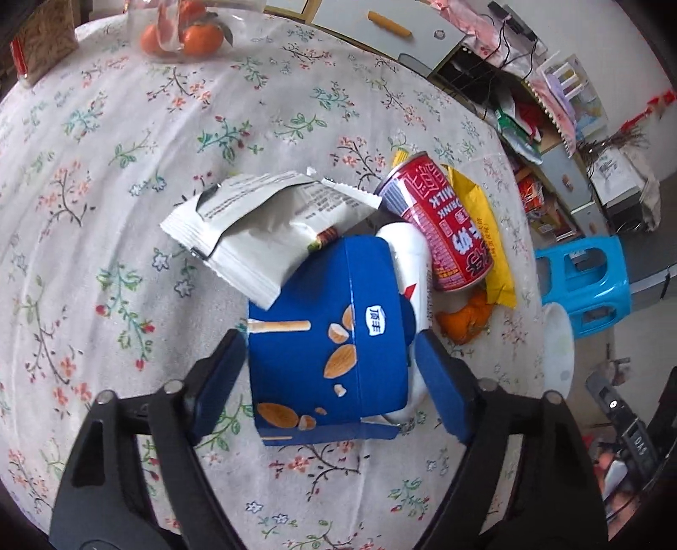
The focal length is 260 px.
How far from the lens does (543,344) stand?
230 mm

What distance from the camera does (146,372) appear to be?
0.307ft

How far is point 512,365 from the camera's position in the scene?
7.66 inches

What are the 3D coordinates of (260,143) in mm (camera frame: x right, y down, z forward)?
(-45, -81, 155)

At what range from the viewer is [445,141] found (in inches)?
9.71

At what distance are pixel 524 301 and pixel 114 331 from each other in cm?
35.0

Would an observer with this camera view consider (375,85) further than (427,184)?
Yes

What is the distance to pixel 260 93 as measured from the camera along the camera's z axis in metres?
0.164

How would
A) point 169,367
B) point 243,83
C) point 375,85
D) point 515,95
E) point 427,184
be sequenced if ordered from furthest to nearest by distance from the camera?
point 515,95 → point 375,85 → point 243,83 → point 427,184 → point 169,367

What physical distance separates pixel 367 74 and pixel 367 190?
16.5cm

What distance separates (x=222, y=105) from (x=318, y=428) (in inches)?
8.03

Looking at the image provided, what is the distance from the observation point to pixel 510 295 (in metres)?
0.182

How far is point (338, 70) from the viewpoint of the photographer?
0.212 m

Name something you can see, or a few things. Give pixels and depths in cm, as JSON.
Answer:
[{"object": "floral tablecloth", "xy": [127, 127], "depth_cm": 11.6}, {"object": "blue snack box", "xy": [328, 351], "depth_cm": 10.9}, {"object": "red milk can", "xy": [436, 220], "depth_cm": 13.5}, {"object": "yellow packet", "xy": [487, 220], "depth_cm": 20.7}]

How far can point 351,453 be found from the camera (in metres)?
0.122

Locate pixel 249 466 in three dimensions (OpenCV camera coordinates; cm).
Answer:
(-4.1, 10.3, 10.1)

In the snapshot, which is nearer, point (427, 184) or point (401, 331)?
point (401, 331)
